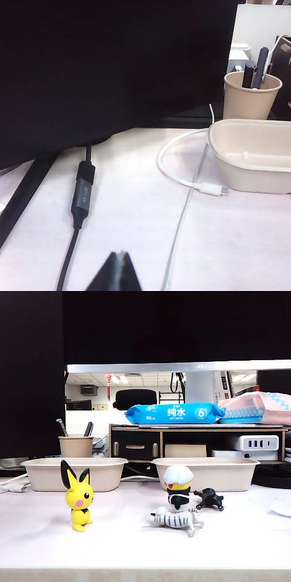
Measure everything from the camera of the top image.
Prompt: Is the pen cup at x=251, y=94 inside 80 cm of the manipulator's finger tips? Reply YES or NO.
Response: YES.

